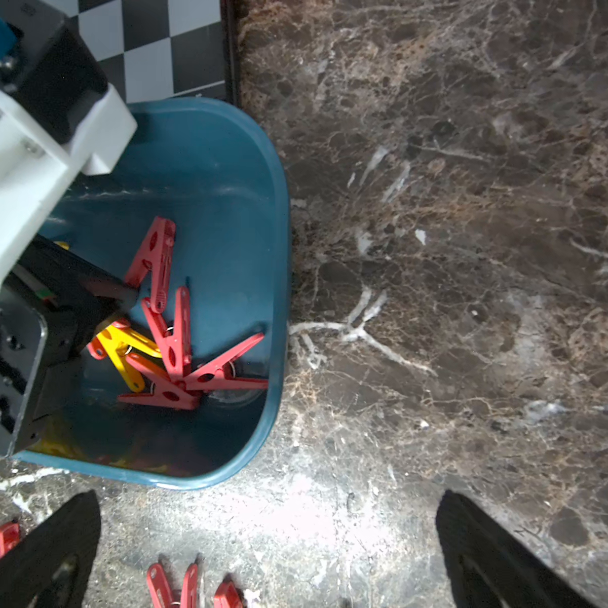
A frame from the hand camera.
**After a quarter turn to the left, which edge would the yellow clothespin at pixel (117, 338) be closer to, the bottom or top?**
bottom

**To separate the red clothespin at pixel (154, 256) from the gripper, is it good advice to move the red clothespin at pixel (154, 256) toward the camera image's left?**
yes

